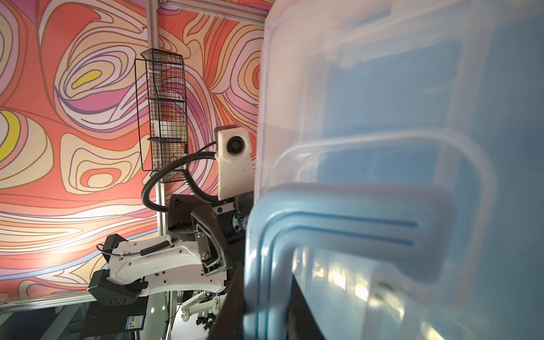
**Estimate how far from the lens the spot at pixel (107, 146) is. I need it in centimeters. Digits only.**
68.0

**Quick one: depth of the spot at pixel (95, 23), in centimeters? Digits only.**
60.6

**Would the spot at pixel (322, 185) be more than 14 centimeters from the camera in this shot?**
no

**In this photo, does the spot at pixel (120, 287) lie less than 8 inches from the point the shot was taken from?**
no

